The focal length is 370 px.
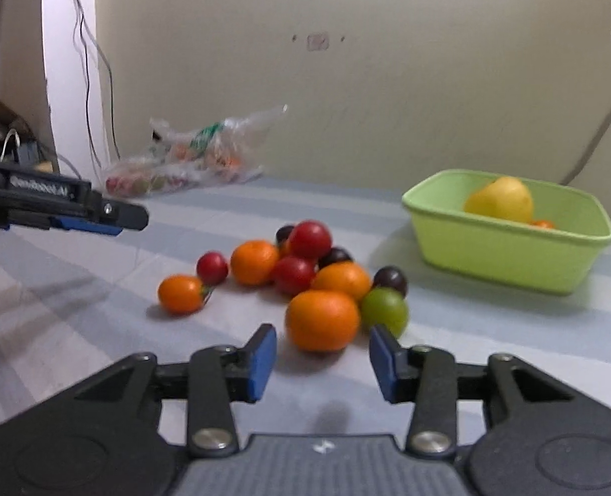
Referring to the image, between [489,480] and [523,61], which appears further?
[523,61]

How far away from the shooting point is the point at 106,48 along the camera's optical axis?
0.675m

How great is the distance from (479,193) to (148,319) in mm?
286

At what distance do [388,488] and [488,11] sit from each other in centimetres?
50.4

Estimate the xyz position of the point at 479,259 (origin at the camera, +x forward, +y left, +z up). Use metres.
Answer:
(0.252, -0.127, -0.009)

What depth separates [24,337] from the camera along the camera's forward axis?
229 mm

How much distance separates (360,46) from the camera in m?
0.456

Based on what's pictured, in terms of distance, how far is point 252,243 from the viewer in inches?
11.03

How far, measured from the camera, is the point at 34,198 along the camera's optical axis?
0.155m

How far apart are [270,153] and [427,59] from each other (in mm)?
291

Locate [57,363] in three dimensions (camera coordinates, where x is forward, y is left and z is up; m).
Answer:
(0.205, 0.171, -0.079)

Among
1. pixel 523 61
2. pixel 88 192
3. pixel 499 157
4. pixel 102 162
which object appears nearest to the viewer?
pixel 88 192

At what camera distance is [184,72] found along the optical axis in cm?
60.9

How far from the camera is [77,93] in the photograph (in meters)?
0.680

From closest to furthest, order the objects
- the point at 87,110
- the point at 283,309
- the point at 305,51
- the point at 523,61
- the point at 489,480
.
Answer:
the point at 489,480 → the point at 283,309 → the point at 523,61 → the point at 305,51 → the point at 87,110

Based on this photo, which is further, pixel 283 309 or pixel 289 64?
pixel 289 64

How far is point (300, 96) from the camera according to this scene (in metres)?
0.531

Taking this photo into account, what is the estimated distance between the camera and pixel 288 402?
0.177 metres

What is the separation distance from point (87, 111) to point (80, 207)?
28.55 inches

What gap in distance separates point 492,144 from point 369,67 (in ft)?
0.644

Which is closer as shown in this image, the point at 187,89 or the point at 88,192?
the point at 88,192

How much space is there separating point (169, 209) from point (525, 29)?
523 mm

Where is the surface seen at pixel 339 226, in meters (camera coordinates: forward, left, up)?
(0.386, -0.035, 0.023)
